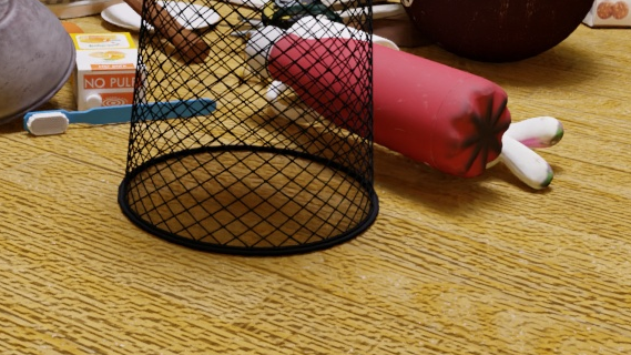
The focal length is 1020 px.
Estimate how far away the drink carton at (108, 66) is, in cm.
92.1
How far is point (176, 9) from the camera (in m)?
1.17
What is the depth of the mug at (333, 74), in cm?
90.2
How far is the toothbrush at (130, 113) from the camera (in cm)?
84.8
